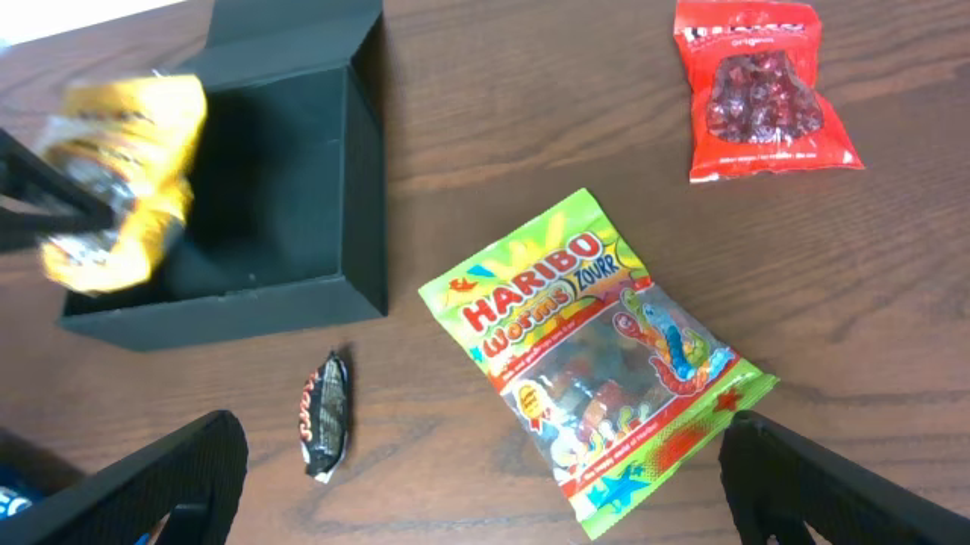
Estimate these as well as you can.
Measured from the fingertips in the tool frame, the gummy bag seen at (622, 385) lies 3.3 in to the right, 4.4 in down and 6.6 in forward.
